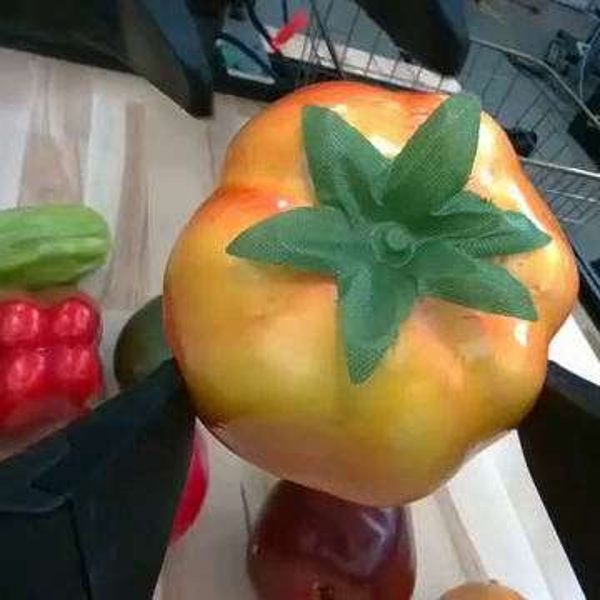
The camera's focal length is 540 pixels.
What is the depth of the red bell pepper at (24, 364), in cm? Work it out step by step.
Physical span ≈ 6.1 cm
Edge pixels: (22, 290), (27, 430)
Apparent span = √((27 − 22)² + (430 − 290)²) = 140 px
Distance from the camera = focal length × physical span ÷ apparent span = 540 × 6.1 ÷ 140 = 23.5 cm
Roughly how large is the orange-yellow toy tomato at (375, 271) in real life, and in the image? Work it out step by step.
Physical span ≈ 6.9 cm
Edge pixels: (294, 480), (443, 96)
Apparent span = √((443 − 294)² + (480 − 96)²) = 412 px
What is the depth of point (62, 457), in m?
0.066
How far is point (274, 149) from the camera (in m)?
0.091
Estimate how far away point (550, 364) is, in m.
0.100
